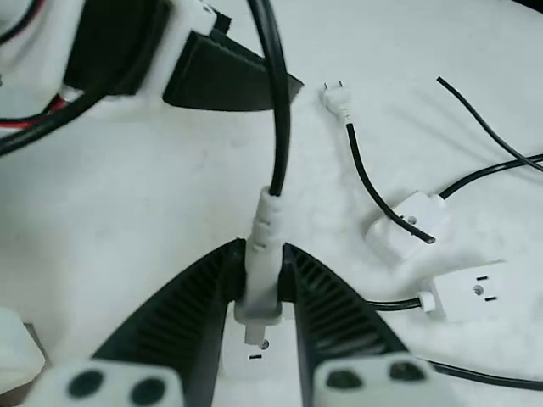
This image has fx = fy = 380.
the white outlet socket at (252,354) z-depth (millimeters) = 230
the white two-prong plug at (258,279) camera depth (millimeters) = 124
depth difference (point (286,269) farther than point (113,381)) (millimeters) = 50
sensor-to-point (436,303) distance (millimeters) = 239
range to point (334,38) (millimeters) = 382
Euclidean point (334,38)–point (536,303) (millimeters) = 284
